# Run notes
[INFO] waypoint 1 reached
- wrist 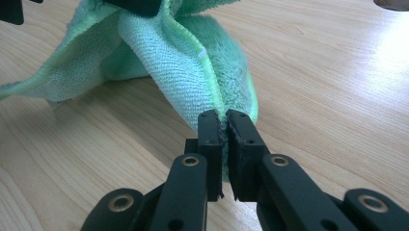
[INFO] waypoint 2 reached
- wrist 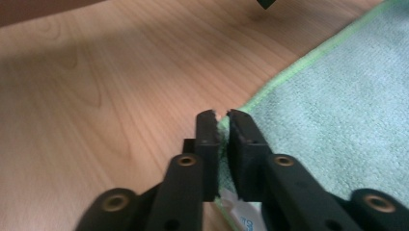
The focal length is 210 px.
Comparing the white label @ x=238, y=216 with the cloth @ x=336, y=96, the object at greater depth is the cloth.
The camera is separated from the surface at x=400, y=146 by 4.5 inches.
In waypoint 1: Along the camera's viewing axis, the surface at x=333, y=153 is 5.9 inches out.
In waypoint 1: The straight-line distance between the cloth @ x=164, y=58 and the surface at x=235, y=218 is 4.0 inches.
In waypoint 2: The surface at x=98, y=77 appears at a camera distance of 5.4 inches.
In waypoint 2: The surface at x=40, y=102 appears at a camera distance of 5.0 inches.
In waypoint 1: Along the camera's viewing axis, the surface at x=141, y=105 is 7.6 inches out.
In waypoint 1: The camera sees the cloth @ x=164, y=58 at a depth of 3.9 inches.
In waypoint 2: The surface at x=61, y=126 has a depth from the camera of 4.7 inches.
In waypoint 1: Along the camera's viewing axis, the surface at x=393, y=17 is 10.1 inches out.
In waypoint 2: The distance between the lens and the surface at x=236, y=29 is 6.4 inches.
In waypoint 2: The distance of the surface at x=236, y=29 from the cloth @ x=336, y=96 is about 3.4 inches.
